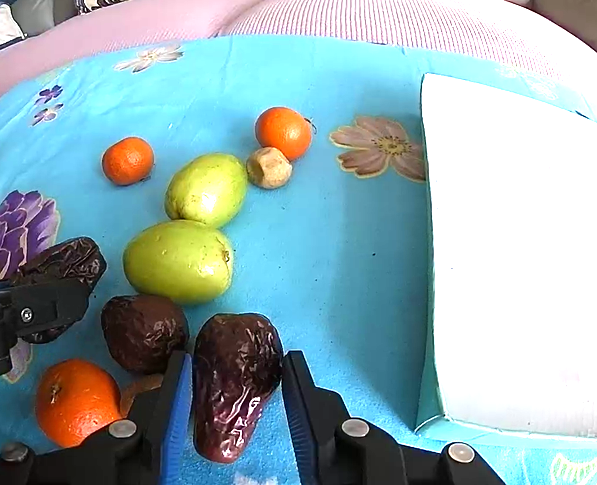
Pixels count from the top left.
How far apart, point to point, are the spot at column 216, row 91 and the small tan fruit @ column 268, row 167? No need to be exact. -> The spot at column 216, row 91 and the small tan fruit @ column 268, row 167 are 14 centimetres apart.
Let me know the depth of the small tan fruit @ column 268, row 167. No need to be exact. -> Along the camera's viewing axis, the small tan fruit @ column 268, row 167 is 20 centimetres out.
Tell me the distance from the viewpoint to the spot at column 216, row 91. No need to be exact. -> Relative to the camera, the spot at column 216, row 91 sits at a depth of 29 centimetres.
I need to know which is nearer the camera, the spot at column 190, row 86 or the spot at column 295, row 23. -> Weighing the spot at column 190, row 86 against the spot at column 295, row 23 for camera distance, the nearer is the spot at column 190, row 86.
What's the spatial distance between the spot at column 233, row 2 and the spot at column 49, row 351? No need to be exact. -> Going straight from the spot at column 233, row 2 to the spot at column 49, row 351 covers 75 centimetres.
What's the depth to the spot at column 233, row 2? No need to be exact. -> Measured from the camera, the spot at column 233, row 2 is 63 centimetres away.
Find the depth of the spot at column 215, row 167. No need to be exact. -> Along the camera's viewing axis, the spot at column 215, row 167 is 18 centimetres out.
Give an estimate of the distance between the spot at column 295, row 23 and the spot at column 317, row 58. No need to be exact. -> Between the spot at column 295, row 23 and the spot at column 317, row 58, the distance is 16 centimetres.
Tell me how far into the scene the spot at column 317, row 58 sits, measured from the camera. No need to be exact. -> The camera sees the spot at column 317, row 58 at a depth of 32 centimetres.
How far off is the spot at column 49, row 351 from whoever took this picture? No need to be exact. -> The camera is separated from the spot at column 49, row 351 by 14 centimetres.
